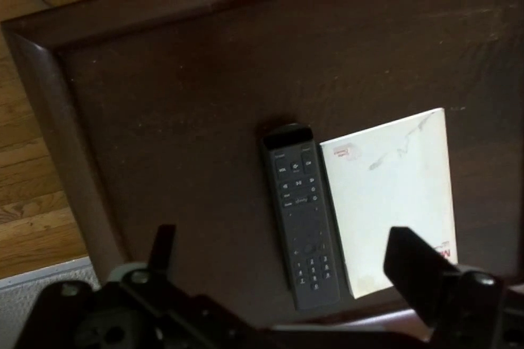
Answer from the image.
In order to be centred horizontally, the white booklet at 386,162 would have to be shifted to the left.
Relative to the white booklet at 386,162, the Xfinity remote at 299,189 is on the left in the image.
